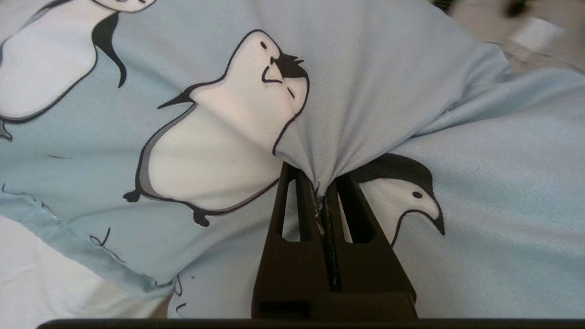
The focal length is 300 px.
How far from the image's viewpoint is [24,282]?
2.028ft

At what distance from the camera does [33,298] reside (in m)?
0.60
